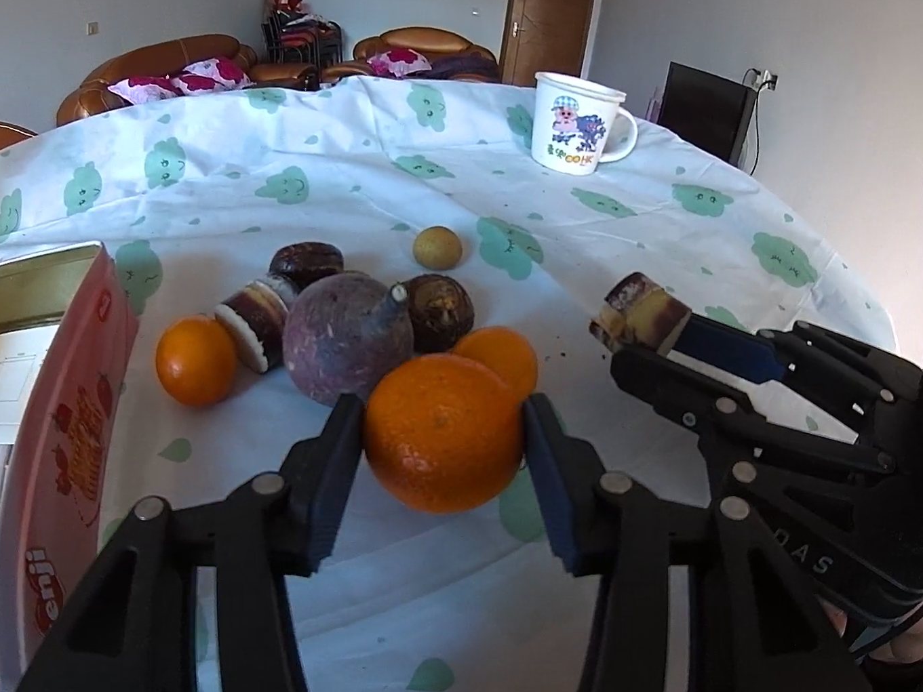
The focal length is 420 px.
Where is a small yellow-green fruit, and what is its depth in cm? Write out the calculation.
Pixel: (437, 247)
Edge pixels: (412, 248), (463, 248)
Span in the image = 463 - 412 = 51 px
Actual span ≈ 2.9 cm
Distance from the camera = focal length * actual span / span in the image = 420 * 2.9 / 51 = 23.9 cm
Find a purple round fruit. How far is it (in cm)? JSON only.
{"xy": [346, 345], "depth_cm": 13.3}
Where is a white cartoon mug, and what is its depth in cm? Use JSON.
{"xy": [573, 125], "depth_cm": 37.7}
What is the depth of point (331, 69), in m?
3.088
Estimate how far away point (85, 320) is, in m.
0.119
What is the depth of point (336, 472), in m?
0.085
